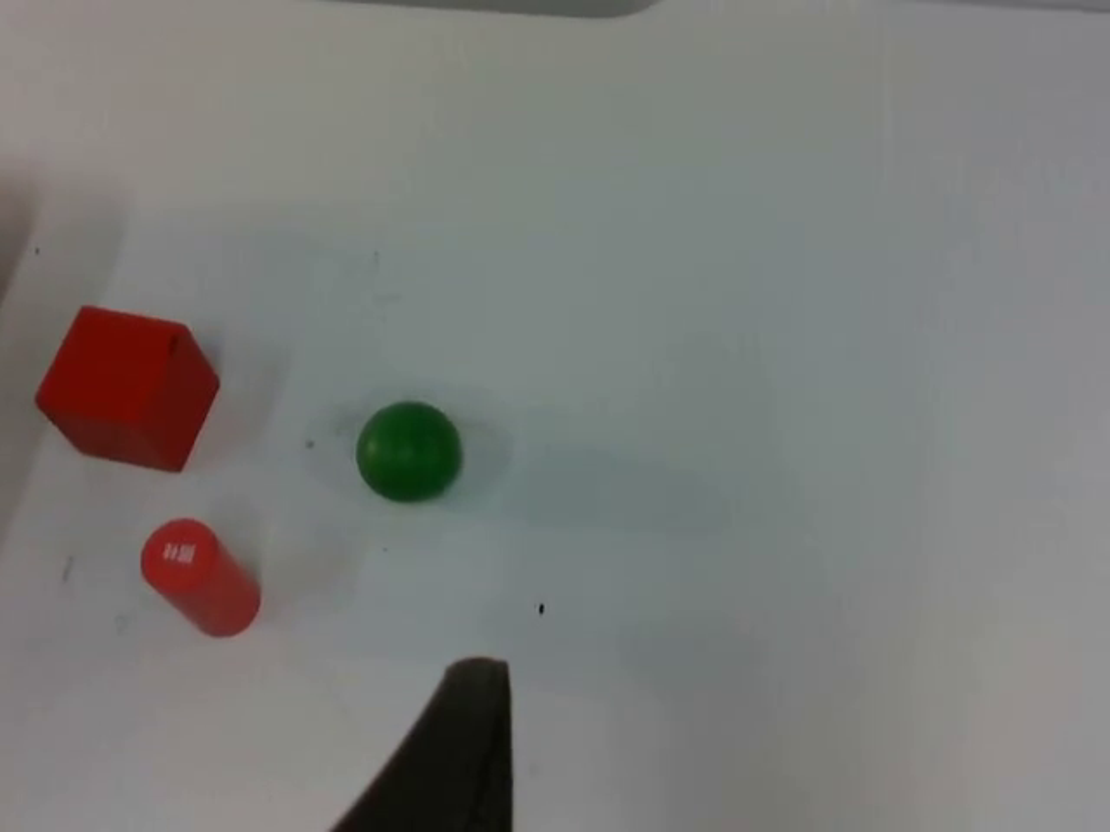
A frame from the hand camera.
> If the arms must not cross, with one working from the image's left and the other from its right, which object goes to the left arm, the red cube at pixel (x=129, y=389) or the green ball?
the red cube
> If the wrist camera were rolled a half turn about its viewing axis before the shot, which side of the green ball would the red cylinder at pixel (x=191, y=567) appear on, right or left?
right
